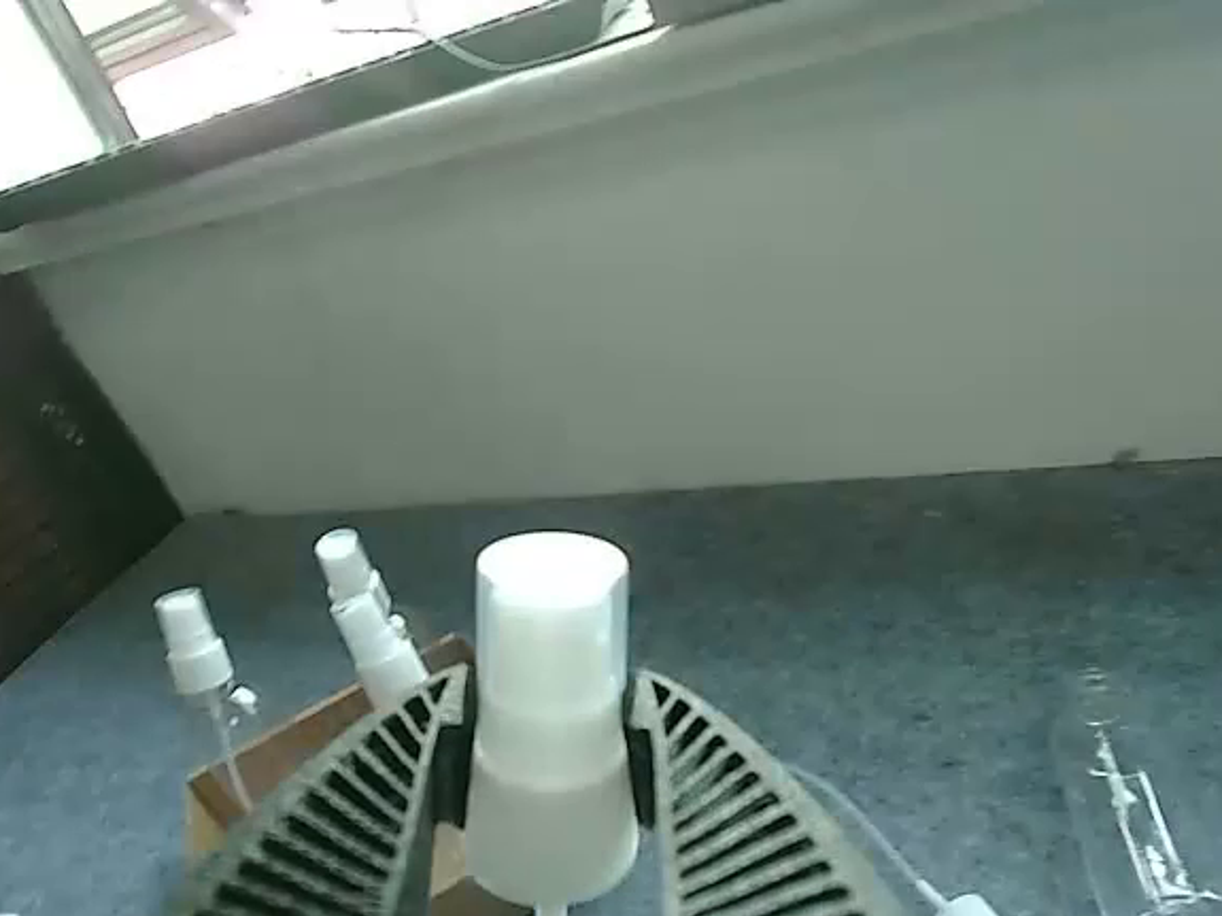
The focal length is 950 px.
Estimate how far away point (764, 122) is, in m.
0.460
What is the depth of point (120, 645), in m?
0.688
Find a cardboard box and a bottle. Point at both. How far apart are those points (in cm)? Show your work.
Cardboard box: at (470, 914), depth: about 37.0 cm
Bottle: at (1165, 912), depth: about 31.1 cm
Difference across the image: about 23.4 cm
Depth difference = 37.0 - 31.1 = 5.9 cm
Distance = sqrt(difference across the image^2 + depth difference^2) = sqrt(23.4^2 + 5.9^2) = 24.1 cm
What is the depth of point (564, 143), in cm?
50.1
